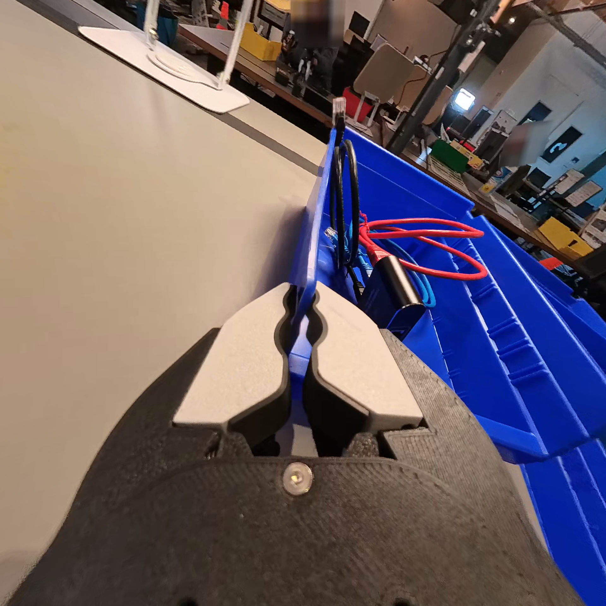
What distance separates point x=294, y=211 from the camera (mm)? approximately 333mm
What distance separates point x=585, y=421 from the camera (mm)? approximately 161mm
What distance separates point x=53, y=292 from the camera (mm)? approximately 155mm
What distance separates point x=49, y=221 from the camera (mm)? approximately 181mm
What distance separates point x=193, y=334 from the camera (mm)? approximately 177mm
